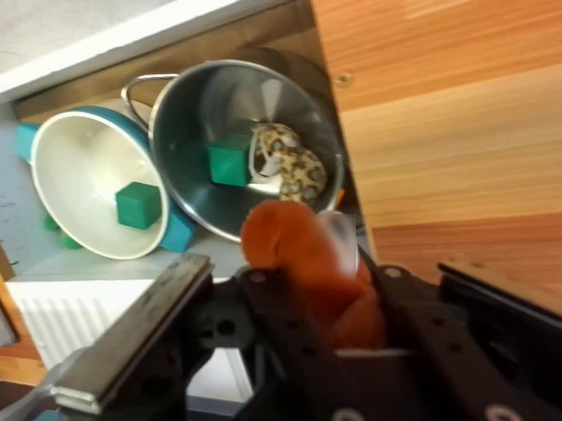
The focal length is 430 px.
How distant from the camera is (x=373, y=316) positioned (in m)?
0.124

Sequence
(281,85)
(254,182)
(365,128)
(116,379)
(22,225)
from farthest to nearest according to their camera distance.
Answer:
(22,225), (254,182), (281,85), (365,128), (116,379)

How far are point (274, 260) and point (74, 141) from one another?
0.940 ft

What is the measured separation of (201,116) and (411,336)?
24.1 centimetres

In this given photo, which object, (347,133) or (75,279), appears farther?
(75,279)

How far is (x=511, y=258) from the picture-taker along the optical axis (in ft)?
0.662

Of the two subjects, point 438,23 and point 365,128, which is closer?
point 438,23

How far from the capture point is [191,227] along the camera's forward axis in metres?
0.320

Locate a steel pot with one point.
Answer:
(189, 117)

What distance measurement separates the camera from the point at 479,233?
0.664ft

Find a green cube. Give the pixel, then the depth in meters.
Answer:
[228,161], 0.308 meters

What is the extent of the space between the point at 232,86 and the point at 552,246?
0.205 meters

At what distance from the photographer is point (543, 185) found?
0.186 meters

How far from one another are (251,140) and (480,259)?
0.545 feet

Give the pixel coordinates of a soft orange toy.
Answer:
(283, 234)

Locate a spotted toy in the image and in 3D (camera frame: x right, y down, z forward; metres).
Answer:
(297, 170), at (0.011, -0.027, 0.295)

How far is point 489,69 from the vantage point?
0.176 meters

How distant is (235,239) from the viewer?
0.301m

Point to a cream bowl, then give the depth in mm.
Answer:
(78,170), 368 mm

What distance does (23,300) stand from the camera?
367 millimetres

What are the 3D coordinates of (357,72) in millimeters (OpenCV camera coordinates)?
(34, -62, 194)

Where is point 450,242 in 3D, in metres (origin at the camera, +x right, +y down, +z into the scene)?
(0.080, 0.015, 0.209)
